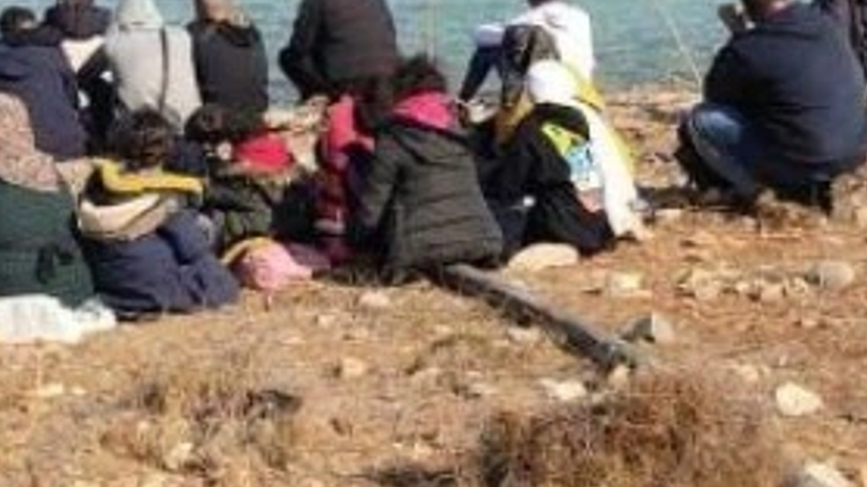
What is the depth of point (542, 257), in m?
8.773
